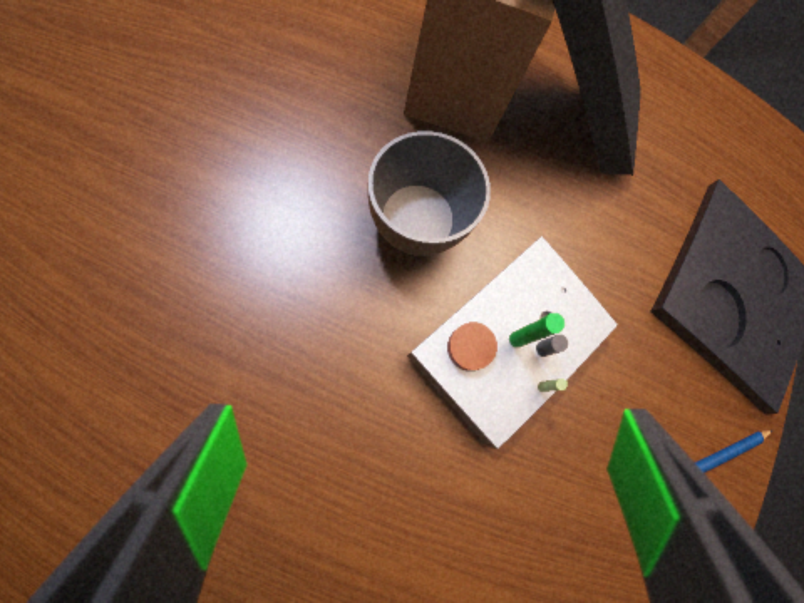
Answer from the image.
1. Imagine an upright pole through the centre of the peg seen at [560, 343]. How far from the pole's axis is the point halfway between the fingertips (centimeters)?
11.4 cm
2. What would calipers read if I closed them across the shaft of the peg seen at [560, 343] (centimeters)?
1.1 cm
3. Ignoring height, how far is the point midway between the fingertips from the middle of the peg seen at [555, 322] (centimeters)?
10.0 cm
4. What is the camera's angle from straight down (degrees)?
13°
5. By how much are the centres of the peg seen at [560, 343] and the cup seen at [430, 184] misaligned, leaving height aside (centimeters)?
11.9 cm
